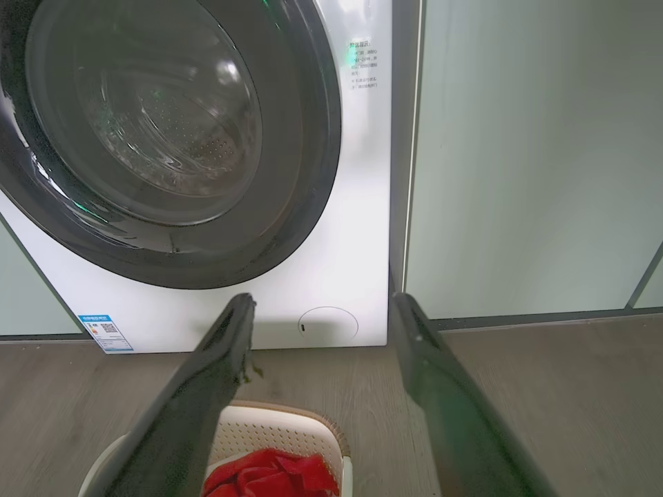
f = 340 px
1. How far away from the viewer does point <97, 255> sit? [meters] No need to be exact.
around 0.50m
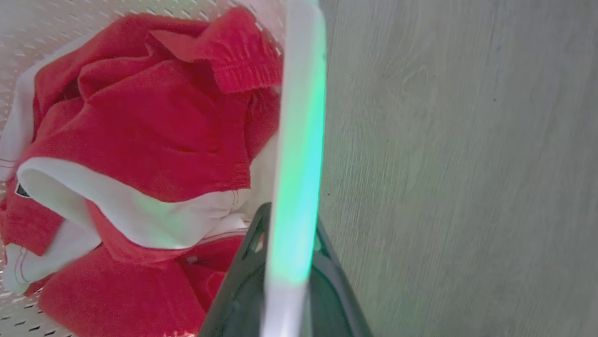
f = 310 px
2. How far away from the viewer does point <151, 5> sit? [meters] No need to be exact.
around 0.18m
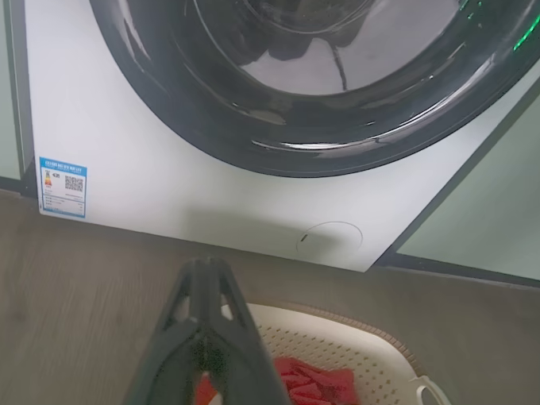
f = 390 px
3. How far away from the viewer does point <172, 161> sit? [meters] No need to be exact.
around 0.54m
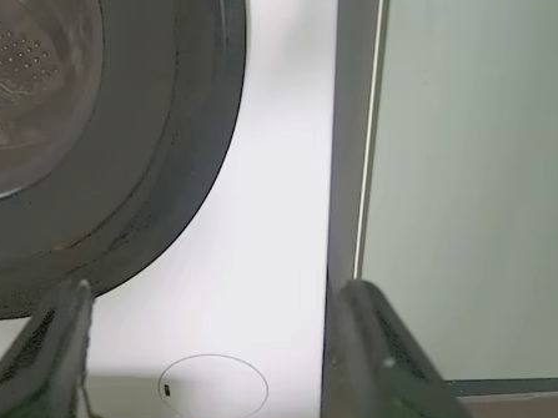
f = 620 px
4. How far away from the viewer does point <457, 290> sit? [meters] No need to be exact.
around 0.58m
